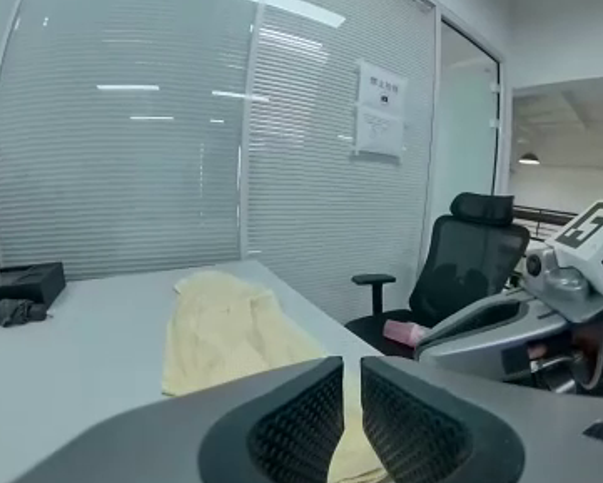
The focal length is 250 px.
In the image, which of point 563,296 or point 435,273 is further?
point 435,273

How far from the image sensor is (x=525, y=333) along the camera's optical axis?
11.1cm

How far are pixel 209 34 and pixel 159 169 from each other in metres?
0.569

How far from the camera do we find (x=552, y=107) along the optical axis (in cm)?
204.7

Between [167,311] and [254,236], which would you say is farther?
[254,236]

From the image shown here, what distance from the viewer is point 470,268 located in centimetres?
100.5

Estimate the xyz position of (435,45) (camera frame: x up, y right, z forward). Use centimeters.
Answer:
(124.5, 78.8, 119.1)

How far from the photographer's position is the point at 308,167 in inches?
43.59

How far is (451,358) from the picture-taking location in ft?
0.437

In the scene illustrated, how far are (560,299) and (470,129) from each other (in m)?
1.955

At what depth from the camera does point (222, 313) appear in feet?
1.855

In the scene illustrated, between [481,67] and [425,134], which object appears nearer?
[425,134]

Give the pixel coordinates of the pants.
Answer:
(226, 328)

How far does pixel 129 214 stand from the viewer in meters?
0.891

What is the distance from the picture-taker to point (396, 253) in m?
1.405

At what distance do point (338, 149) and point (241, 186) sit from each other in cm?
47.8

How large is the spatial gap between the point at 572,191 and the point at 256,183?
398.2 cm

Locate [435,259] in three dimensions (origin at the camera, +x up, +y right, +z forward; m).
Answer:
(-0.100, 0.689, 1.188)
